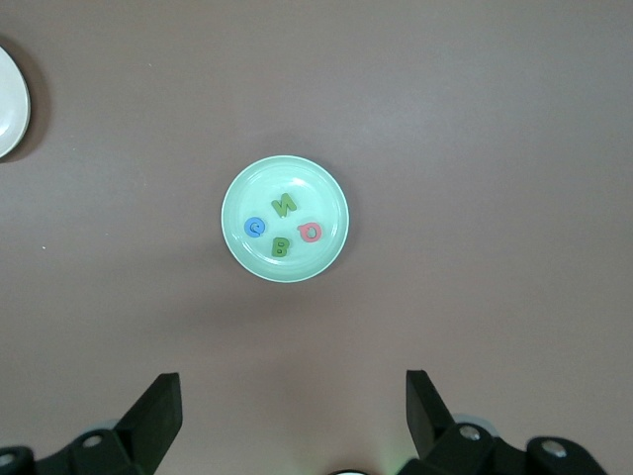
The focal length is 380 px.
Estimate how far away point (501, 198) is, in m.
0.599
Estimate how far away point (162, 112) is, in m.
0.598
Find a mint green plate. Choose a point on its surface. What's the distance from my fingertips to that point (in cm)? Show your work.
Where the fingertips would meet: at (293, 378), depth ≈ 16.4 cm
Mint green plate: at (284, 207), depth ≈ 61.2 cm
Forward = object depth - fingertip depth = 61.2 - 16.4 = 44.8 cm
Right of the fingertips ≈ -4.4 cm
Down from the fingertips ≈ -11.0 cm
Straight-line distance = sqrt(forward^2 + right^2 + down^2) = sqrt(44.8^2 + (-4.4)^2 + (-11.0)^2) = 46.3 cm
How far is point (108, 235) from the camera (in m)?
0.634
